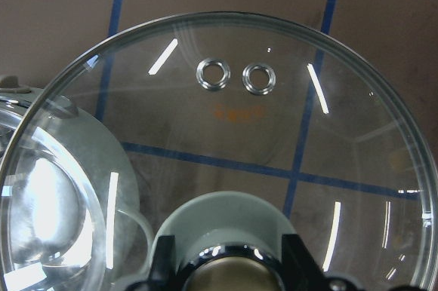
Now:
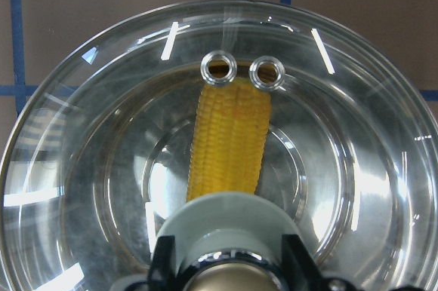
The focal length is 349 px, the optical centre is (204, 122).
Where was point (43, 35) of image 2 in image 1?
out of view
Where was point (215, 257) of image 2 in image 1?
moved
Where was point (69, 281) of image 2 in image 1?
out of view
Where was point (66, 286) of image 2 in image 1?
out of view
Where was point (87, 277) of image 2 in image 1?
out of view
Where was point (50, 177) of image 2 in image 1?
out of view
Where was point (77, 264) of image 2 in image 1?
out of view
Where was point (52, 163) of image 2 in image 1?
out of view
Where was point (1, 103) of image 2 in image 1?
out of view
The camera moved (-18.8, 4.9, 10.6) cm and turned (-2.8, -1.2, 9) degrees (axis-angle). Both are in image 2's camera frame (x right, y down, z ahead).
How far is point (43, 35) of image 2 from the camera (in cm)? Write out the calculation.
Same point in image 1: out of view, so can't triangulate
Estimated depth ~ 31.6 cm
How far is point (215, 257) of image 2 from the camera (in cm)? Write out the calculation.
Same point in image 1: it moved, so can't triangulate
Estimated depth ~ 13.4 cm
